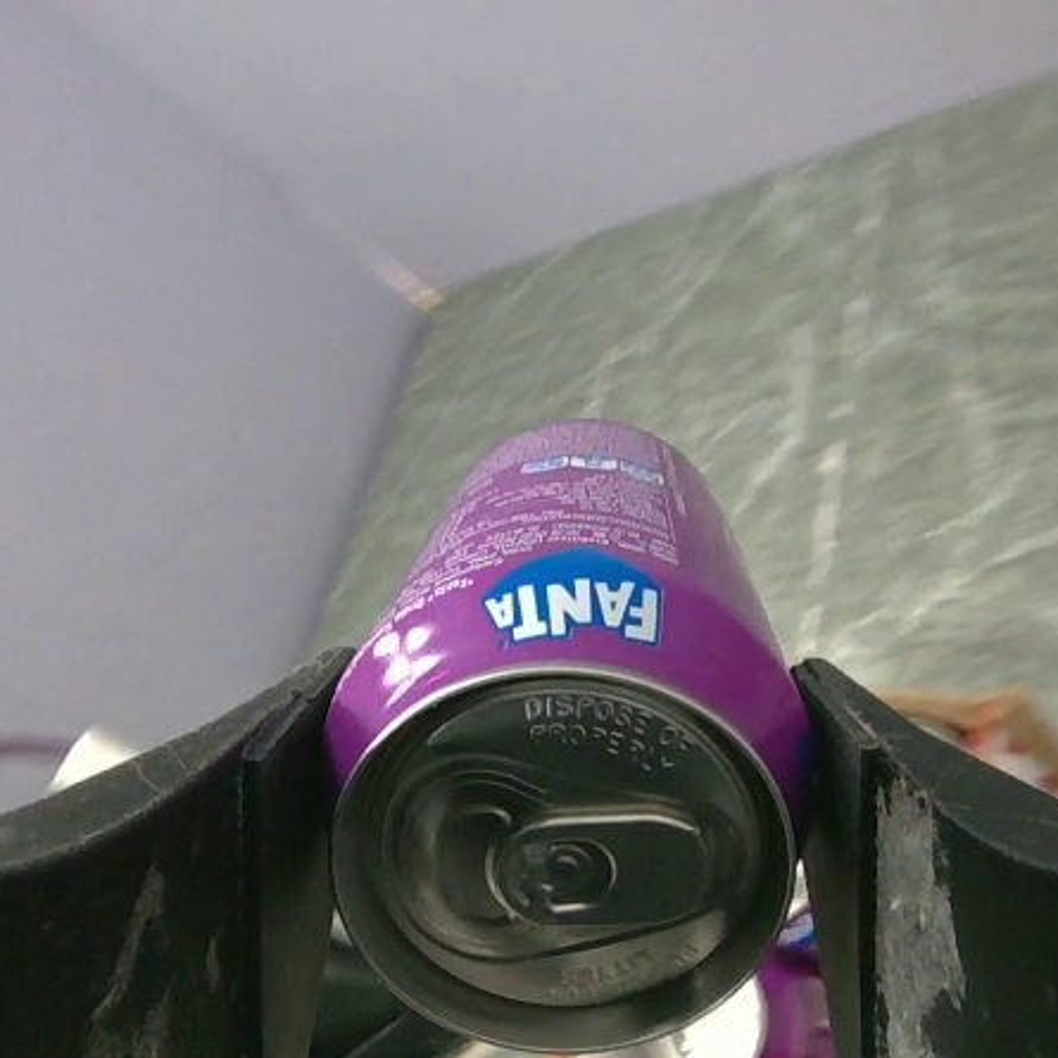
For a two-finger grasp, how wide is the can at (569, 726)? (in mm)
Around 60 millimetres, I'd say.
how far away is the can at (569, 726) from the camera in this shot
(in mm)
Roughly 106 millimetres from the viewpoint.
